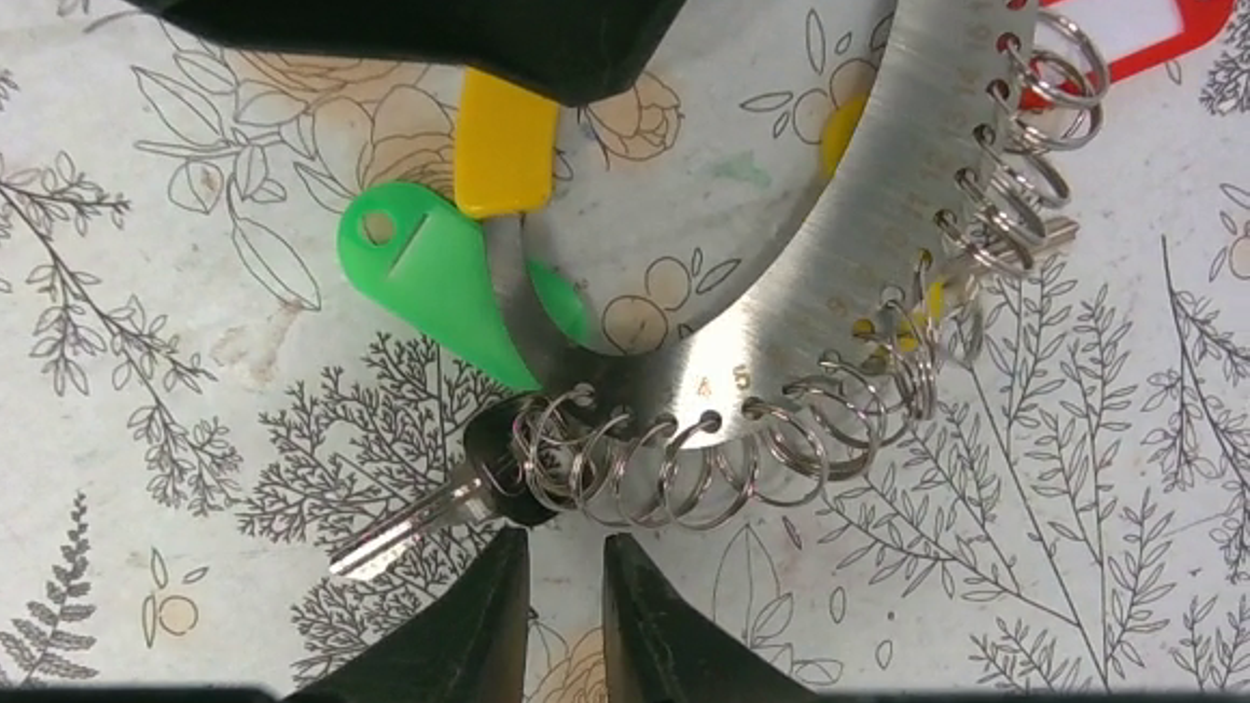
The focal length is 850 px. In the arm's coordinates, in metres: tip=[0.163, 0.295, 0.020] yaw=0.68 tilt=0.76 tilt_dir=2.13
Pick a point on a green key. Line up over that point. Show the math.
Green key: pixel (410, 249)
Going straight down, the gripper lands at: (556, 535)
Offset right in the picture ≈ -0.025 m
Offset up in the picture ≈ 0.053 m
Picture right, in the arm's axes = (cos(yaw), sin(yaw)) = (cos(0.68), sin(0.68)) = (0.778, 0.629)
Picture up, in the arm's axes = (-sin(yaw), cos(yaw)) = (-0.629, 0.778)
Move = offset right · picture right + offset up · picture up = -0.025 · (0.778, 0.629) + 0.053 · (-0.629, 0.778) = (-0.053, 0.026) m
Target = tip + move = (0.163, 0.295) + (-0.053, 0.026) = (0.110, 0.321) m
Length of the move = √((-0.053)² + 0.026²) = 0.059 m
Lined up to begin with (within 0.02 m)? 0.059 ≥ 0.02, so no
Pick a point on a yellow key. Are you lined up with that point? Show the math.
Yellow key: pixel (505, 134)
Going straight down, the gripper lands at: (556, 535)
Offset right in the picture ≈ -0.010 m
Offset up in the picture ≈ 0.072 m
Picture right, in the arm's axes = (cos(yaw), sin(yaw)) = (cos(0.68), sin(0.68)) = (0.778, 0.629)
Picture up, in the arm's axes = (-sin(yaw), cos(yaw)) = (-0.629, 0.778)
Move = offset right · picture right + offset up · picture up = -0.010 · (0.778, 0.629) + 0.072 · (-0.629, 0.778) = (-0.053, 0.050) m
Target = tip + move = (0.163, 0.295) + (-0.053, 0.050) = (0.110, 0.345) m
Length of the move = √((-0.053)² + 0.050²) = 0.073 m
Lined up (within 0.02 m)? 0.073 ≥ 0.02, so no
